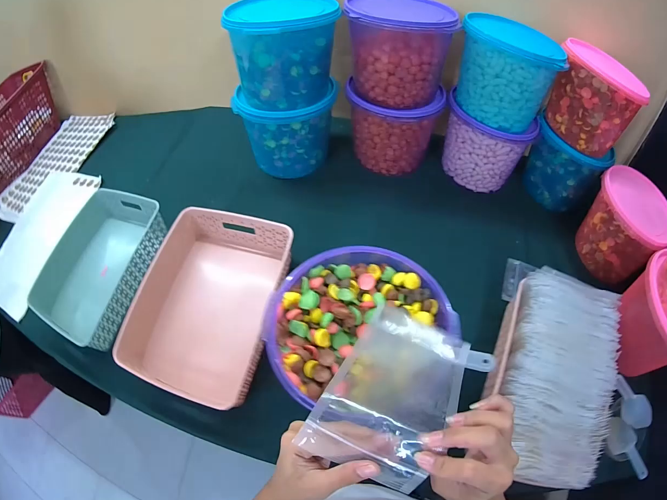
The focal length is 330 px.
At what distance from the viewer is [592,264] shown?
0.566 meters

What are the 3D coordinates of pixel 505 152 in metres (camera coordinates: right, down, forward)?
(0.346, -0.195, 0.586)

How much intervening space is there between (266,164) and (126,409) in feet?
3.714

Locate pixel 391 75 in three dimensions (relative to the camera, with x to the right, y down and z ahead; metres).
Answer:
(0.102, -0.305, 0.519)

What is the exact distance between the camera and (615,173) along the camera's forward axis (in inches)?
18.58

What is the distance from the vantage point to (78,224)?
576 millimetres

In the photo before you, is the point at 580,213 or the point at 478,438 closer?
the point at 478,438

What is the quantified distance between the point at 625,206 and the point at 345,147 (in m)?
0.654

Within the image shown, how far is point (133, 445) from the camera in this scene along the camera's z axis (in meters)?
1.032

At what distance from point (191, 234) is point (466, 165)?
1.929 feet

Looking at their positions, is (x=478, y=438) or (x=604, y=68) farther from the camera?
(x=604, y=68)

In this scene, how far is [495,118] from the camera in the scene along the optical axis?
0.542m

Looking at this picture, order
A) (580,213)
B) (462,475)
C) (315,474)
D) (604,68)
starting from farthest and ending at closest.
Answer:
(580,213), (604,68), (315,474), (462,475)

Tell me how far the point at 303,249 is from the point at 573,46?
65.8 cm

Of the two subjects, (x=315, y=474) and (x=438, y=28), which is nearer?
(x=315, y=474)

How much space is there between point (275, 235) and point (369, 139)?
0.281m

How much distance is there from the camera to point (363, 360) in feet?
1.224

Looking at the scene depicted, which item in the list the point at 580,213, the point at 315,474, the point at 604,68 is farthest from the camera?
the point at 580,213

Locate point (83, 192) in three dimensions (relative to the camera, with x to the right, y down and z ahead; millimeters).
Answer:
(-708, -161, 742)

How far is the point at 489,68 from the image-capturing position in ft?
1.542

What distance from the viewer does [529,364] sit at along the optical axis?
39.5 centimetres

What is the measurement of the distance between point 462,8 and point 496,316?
2.064 feet

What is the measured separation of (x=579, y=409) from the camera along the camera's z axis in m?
0.347
